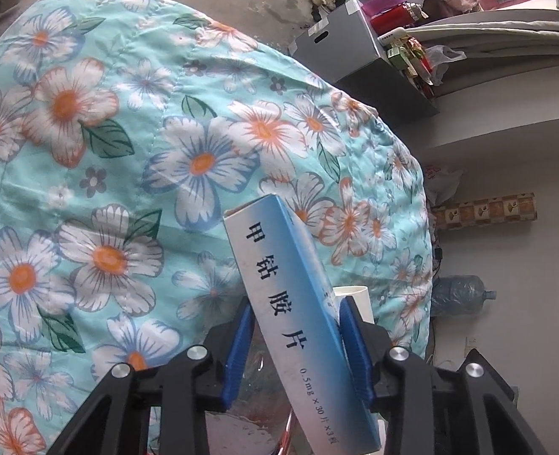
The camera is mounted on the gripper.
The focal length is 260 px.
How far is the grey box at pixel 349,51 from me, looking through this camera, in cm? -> Approximately 72.4cm
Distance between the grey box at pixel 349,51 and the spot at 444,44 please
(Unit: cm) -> Approximately 53.1cm
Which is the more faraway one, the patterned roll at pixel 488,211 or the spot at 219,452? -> The patterned roll at pixel 488,211
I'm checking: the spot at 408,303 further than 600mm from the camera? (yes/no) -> No
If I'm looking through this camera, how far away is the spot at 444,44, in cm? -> Approximately 76.4cm
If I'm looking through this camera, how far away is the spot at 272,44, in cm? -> Approximately 92.5cm
